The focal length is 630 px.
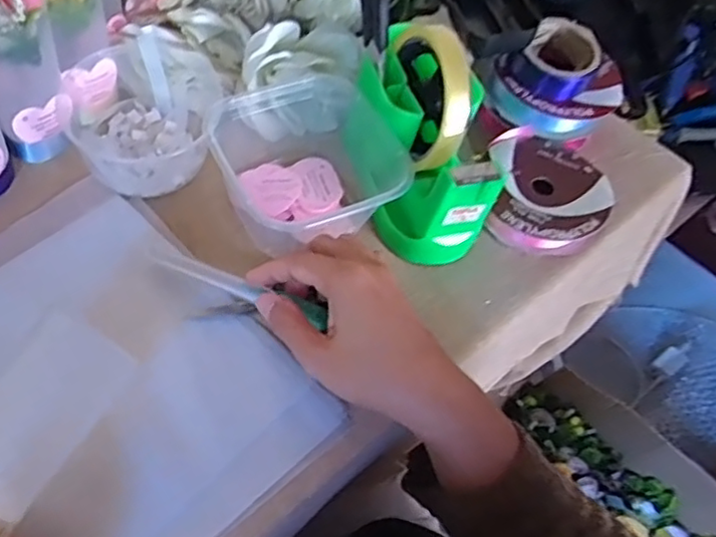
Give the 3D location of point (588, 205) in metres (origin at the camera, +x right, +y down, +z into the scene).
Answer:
(0.154, -0.041, 0.494)

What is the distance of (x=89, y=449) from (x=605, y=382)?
0.89 m

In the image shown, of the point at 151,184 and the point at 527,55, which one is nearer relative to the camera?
the point at 151,184

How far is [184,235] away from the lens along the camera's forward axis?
17.00 inches

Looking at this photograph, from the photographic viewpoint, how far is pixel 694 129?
3.132 feet

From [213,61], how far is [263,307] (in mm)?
221

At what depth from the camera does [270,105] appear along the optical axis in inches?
18.99

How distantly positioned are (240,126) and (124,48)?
10.8 cm

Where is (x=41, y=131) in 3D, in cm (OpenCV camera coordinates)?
(-22.9, -10.0, 42.9)

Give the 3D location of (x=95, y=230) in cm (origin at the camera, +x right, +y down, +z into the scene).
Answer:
(-18.6, -2.8, 42.1)

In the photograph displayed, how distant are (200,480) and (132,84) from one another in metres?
0.31

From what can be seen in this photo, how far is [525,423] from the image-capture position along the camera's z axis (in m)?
0.89

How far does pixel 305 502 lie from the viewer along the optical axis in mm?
357

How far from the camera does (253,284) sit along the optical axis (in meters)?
0.39

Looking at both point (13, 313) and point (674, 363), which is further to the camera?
point (674, 363)

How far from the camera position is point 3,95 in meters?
0.41

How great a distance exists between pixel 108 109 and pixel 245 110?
0.11 meters

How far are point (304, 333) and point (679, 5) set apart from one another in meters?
0.75

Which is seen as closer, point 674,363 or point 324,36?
point 324,36

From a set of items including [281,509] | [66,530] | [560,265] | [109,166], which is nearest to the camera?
[66,530]

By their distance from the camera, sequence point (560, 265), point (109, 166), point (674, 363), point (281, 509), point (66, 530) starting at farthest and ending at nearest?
point (674, 363) > point (560, 265) > point (109, 166) > point (281, 509) > point (66, 530)

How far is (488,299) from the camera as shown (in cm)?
45.7

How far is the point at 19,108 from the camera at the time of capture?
0.41m
